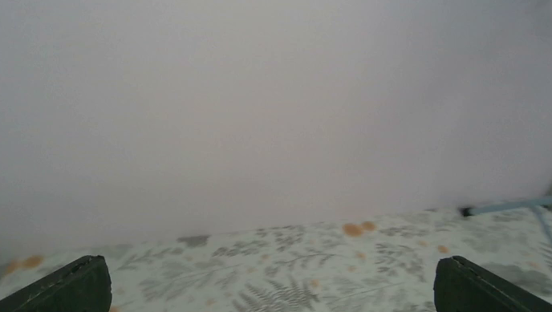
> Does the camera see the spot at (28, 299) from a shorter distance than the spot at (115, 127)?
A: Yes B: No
A
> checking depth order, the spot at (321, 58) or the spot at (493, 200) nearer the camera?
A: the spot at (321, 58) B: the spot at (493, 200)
A
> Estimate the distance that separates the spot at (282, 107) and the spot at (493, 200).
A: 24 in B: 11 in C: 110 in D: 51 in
A
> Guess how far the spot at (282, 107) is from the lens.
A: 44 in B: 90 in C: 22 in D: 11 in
C
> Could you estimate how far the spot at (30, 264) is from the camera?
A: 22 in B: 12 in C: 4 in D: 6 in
A
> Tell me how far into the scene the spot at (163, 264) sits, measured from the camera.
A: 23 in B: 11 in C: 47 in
A
